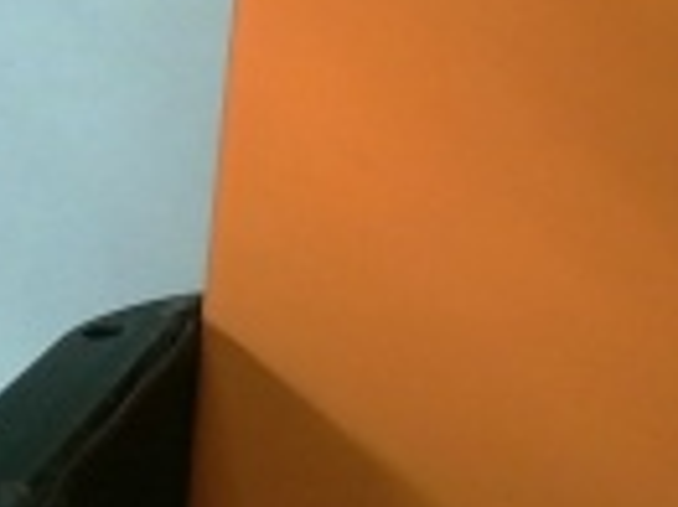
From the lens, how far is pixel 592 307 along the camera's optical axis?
0.08 m

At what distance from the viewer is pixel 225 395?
0.08 metres

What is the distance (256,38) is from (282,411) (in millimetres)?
28

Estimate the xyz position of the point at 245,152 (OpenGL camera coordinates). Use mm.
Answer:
(-6, 7, -85)

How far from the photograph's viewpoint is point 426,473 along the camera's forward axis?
80mm

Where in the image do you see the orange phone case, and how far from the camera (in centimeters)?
(654,297), 7.8 centimeters

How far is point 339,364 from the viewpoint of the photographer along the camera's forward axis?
82mm

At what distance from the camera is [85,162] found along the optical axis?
0.13 m

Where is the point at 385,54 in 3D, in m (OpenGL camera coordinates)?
(0.004, 0.015, -0.084)

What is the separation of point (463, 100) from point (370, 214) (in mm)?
11

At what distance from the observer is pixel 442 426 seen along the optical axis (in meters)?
0.08

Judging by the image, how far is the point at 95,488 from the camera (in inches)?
2.76

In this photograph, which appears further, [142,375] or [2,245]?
[2,245]

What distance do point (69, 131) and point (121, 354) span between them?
6.0 centimetres

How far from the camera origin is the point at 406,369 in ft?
0.27
